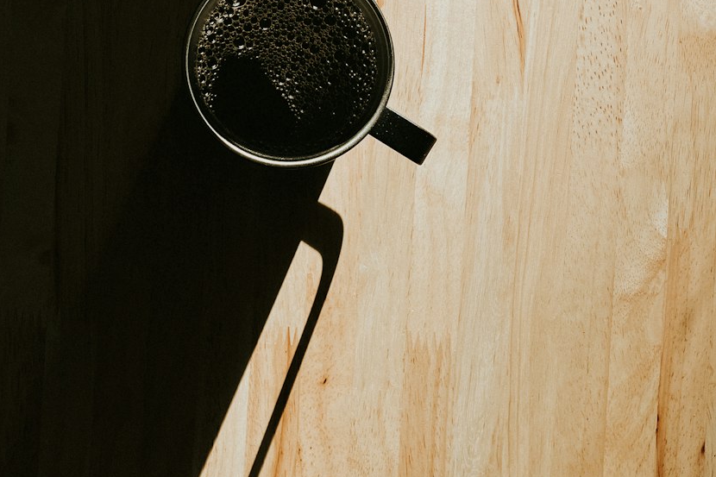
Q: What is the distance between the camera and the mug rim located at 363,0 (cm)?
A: The mug rim located at 363,0 sits about 53.0 cm away.
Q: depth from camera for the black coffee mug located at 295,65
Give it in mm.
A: Estimated at 530 mm.
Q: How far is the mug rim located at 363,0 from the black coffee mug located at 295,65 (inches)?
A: My estimate is 1.5 in.
